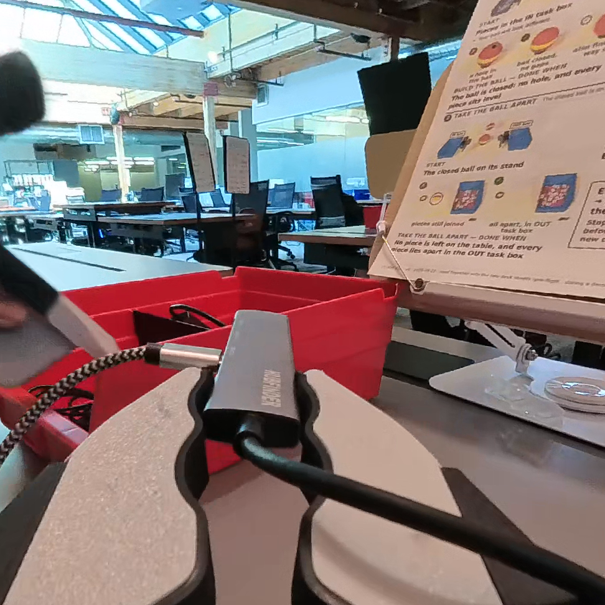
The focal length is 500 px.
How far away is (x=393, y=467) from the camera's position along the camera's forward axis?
0.300 ft

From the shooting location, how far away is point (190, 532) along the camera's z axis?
0.237ft

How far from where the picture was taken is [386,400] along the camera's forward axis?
0.46m

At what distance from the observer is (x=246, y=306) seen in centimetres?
56.9

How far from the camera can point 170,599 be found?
0.06 meters

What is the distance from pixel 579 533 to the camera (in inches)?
10.53

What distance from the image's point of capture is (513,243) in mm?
393
